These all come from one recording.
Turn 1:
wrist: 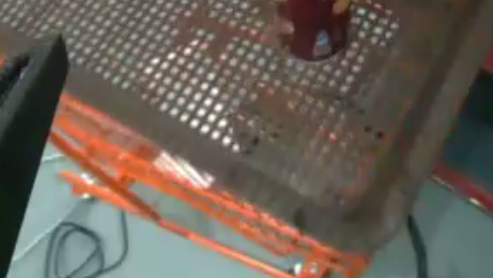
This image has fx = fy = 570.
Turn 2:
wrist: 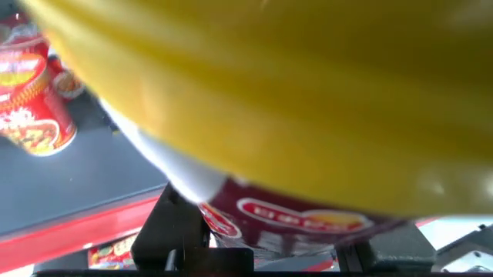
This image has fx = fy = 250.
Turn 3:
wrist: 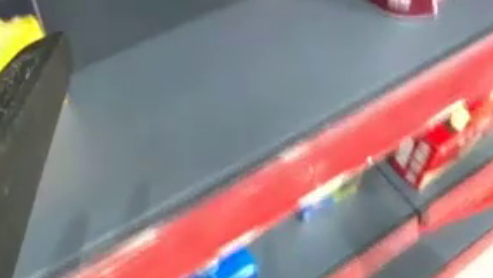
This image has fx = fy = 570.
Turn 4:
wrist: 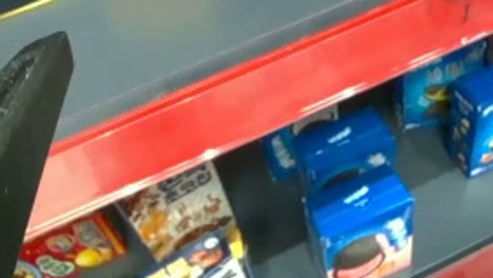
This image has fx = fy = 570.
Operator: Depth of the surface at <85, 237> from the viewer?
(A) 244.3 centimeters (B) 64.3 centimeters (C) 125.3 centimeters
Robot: B
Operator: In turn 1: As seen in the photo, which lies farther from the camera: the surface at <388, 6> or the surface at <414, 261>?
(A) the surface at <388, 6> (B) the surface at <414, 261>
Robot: B
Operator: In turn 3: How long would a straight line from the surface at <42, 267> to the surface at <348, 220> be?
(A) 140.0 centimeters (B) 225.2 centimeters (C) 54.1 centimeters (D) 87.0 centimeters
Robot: C
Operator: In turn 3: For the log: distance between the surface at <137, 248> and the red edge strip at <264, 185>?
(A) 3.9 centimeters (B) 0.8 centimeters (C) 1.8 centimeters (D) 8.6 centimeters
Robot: D
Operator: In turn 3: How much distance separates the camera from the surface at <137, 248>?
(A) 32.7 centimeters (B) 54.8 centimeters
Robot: A
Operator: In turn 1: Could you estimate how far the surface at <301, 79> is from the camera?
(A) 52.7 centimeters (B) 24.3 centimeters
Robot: A
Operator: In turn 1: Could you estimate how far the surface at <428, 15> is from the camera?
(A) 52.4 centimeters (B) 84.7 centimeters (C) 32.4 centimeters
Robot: A
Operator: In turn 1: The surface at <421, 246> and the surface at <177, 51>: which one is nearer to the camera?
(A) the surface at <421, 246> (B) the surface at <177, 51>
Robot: B
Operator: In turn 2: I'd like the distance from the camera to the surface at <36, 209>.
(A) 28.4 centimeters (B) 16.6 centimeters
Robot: A
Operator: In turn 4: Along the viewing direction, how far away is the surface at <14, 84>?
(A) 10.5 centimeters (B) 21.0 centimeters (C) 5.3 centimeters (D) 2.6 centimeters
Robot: A
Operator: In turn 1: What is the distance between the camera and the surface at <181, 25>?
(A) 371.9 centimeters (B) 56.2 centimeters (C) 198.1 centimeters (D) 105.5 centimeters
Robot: B
